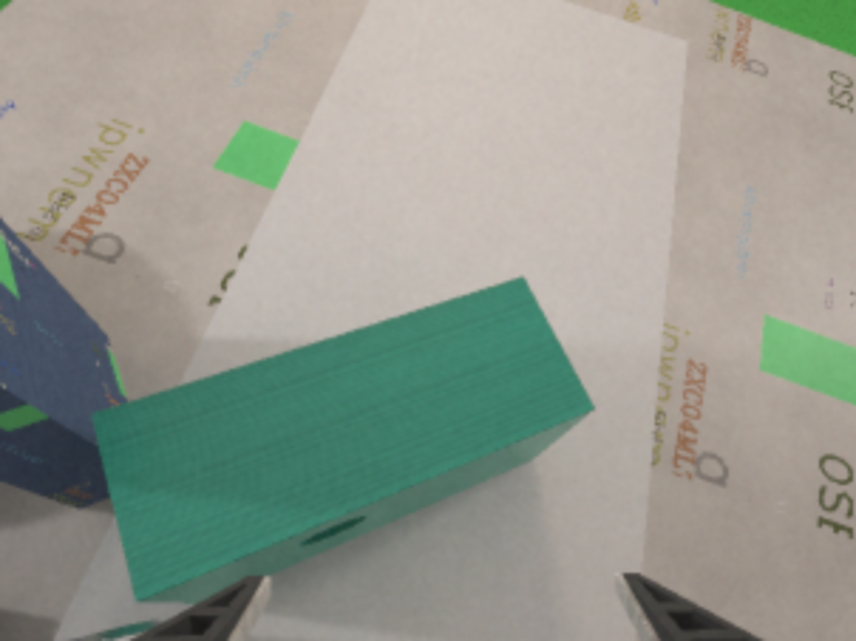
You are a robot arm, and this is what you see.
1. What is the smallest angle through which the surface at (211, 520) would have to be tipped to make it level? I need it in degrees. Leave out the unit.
0
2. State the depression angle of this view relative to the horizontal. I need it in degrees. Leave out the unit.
62
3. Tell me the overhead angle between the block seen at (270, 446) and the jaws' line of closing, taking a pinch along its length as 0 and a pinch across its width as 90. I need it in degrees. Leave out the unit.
24
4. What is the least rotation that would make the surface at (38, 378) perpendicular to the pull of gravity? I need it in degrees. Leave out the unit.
90
